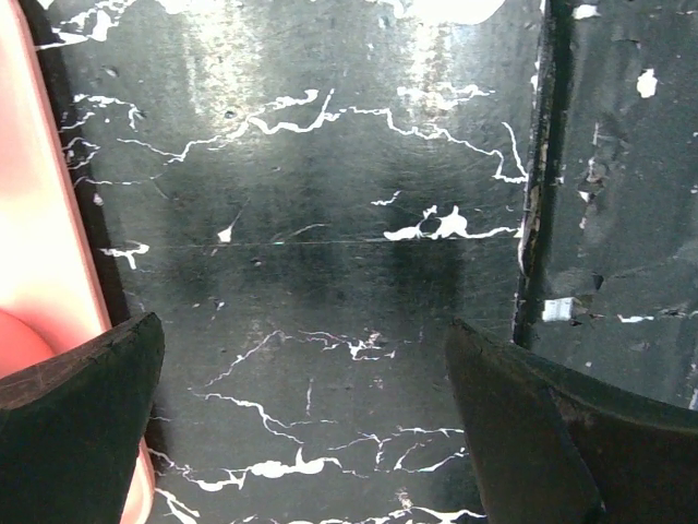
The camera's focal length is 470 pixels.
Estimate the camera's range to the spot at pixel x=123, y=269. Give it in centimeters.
15.5
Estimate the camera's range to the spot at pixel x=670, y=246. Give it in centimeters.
16.4
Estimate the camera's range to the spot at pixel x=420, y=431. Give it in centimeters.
18.2
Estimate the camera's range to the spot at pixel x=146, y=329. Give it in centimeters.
12.8
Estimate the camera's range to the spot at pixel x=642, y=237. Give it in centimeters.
16.3
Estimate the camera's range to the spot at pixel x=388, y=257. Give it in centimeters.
15.8
